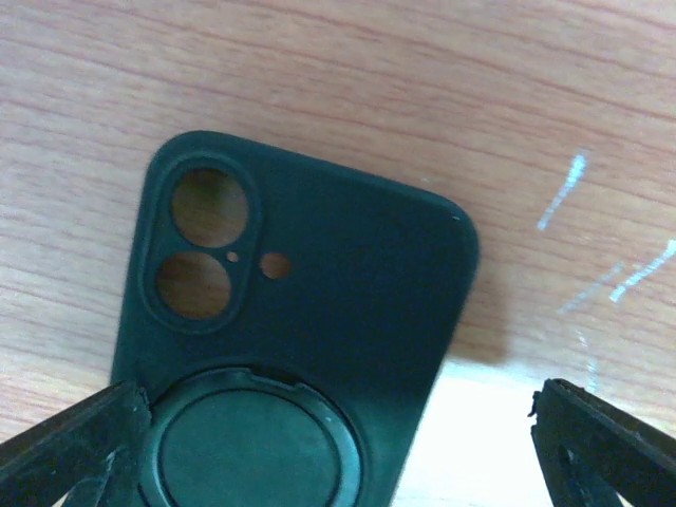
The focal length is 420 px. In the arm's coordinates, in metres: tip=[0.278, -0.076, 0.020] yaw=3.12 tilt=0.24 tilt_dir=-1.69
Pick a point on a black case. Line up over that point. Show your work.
Black case: pixel (287, 398)
Going straight down, the gripper lands at: (340, 402)
Offset right in the image ≈ -0.013 m
Offset up in the image ≈ 0.001 m
Image right, in the arm's axes = (cos(yaw), sin(yaw)) = (cos(3.12), sin(3.12)) = (-1.000, 0.022)
Image up, in the arm's axes = (-sin(yaw), cos(yaw)) = (-0.022, -1.000)
Move = offset right * image right + offset up * image up = -0.013 * (-1.000, 0.022) + 0.001 * (-0.022, -1.000) = (0.013, -0.001) m
Goal = tip + move = (0.278, -0.076) + (0.013, -0.001) = (0.291, -0.077) m
Length of the move = sqrt(0.013^2 + (-0.001)^2) = 0.013 m
Lined up before moving (within 0.02 m)? 0.013 < 0.02, so yes
